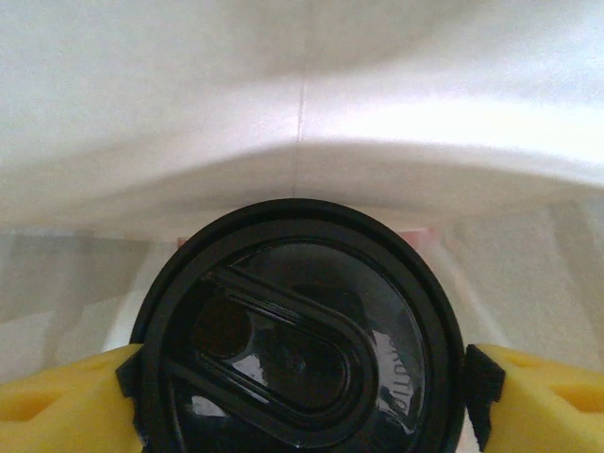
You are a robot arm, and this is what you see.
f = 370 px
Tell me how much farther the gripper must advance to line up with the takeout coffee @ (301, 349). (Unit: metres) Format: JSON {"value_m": 0.010}
